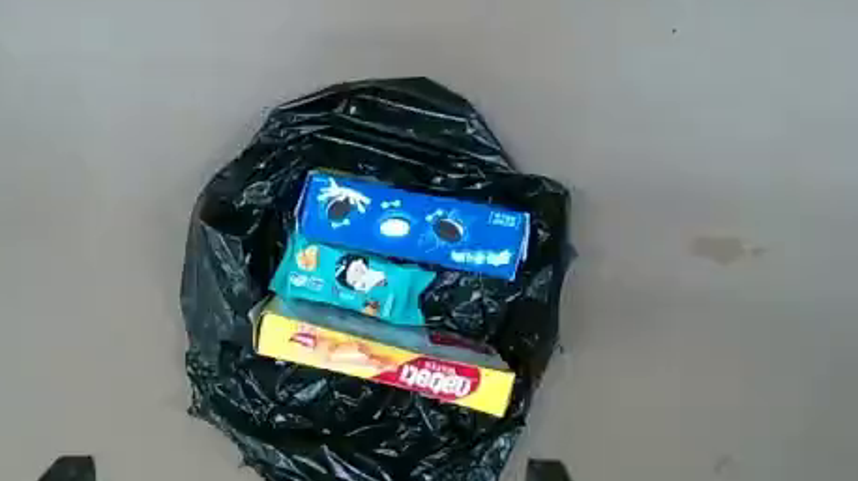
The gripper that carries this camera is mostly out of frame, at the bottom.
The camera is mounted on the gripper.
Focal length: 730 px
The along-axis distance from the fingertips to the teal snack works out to 432mm.
